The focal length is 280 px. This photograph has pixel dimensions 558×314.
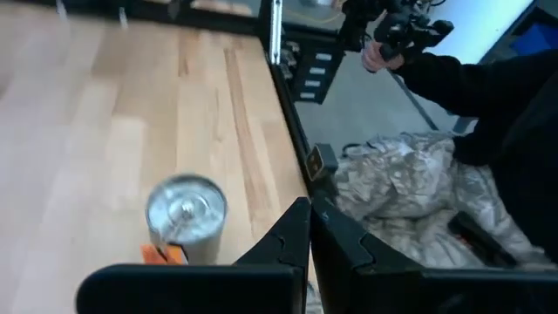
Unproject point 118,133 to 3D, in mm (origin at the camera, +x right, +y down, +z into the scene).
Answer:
(-243, -39, 417)

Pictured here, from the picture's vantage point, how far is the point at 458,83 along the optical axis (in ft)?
2.175

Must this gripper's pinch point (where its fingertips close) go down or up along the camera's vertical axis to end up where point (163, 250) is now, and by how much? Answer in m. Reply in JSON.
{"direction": "down", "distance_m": 0.064}

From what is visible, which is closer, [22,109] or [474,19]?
[22,109]

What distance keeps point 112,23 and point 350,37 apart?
576 millimetres

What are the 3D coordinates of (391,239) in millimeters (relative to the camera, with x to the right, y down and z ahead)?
(271, 194, 690)

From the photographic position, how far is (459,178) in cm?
73.0

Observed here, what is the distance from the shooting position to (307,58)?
0.773 metres

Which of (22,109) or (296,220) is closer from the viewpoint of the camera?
(296,220)

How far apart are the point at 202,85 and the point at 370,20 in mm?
488

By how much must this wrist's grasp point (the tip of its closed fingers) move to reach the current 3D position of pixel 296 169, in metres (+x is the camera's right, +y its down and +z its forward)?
(0.015, -0.004, 0.358)

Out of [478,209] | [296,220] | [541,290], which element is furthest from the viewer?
[478,209]

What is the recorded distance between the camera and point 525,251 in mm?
625

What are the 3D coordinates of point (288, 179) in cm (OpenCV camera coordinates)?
(1.0, 3.0, 45.1)

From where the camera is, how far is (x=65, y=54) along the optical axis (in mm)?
491

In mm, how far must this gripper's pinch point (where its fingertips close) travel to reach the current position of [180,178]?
222

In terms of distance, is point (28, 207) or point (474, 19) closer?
point (28, 207)

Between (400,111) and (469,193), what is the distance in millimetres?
1845

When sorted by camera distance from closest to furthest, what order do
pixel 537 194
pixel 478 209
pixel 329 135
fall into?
1. pixel 537 194
2. pixel 478 209
3. pixel 329 135

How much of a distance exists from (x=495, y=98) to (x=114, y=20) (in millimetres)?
870

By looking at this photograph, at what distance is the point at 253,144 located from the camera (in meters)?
0.477

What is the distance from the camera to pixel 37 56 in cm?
47.1

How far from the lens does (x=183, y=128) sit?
0.457 m

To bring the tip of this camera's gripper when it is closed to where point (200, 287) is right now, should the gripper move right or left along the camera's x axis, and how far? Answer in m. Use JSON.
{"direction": "left", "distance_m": 0.020}

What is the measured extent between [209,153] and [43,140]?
220 mm

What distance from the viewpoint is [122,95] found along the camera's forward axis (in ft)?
1.530

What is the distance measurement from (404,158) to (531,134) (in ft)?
0.850
